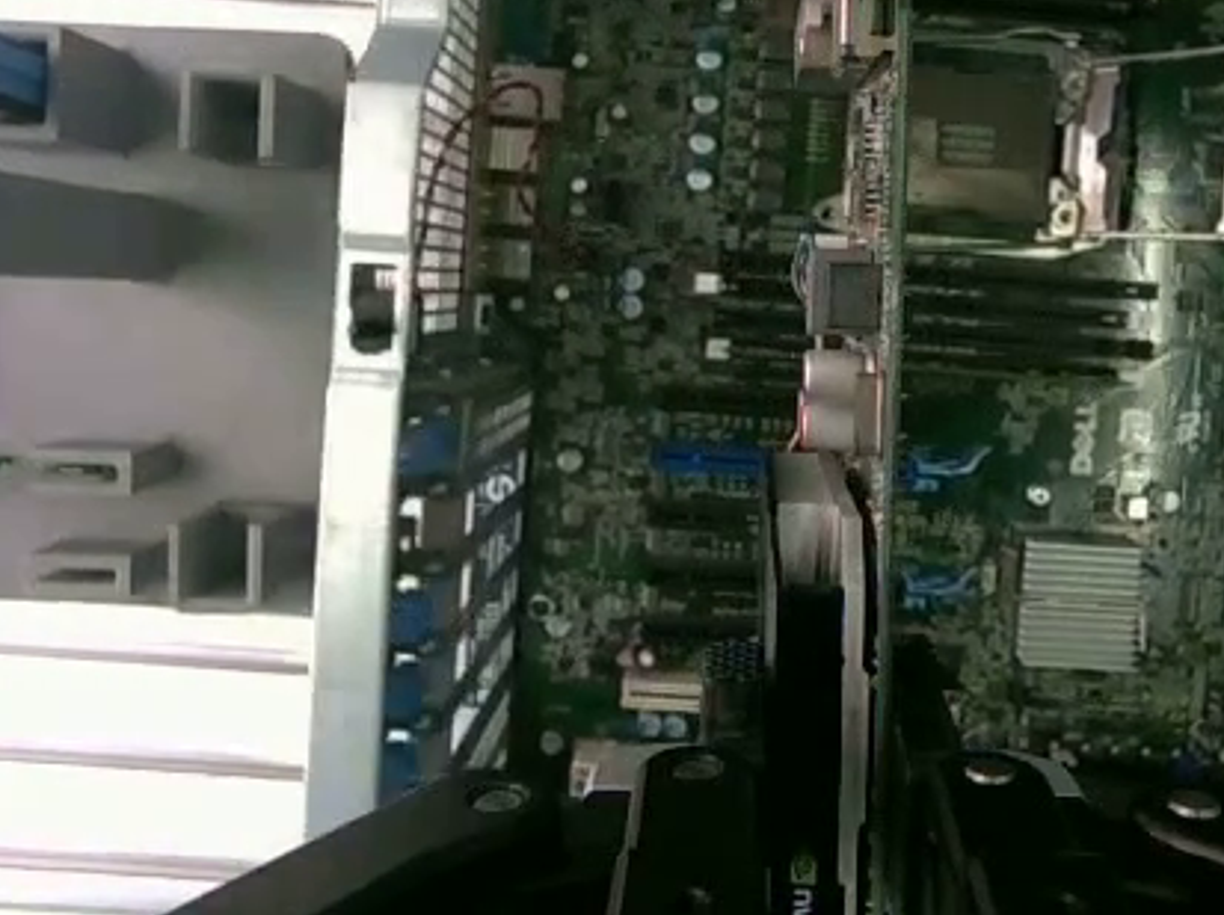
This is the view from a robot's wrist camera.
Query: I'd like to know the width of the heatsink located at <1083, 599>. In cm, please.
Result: Best guess: 4.6cm.
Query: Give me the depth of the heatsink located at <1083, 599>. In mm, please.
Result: 408mm from the camera.
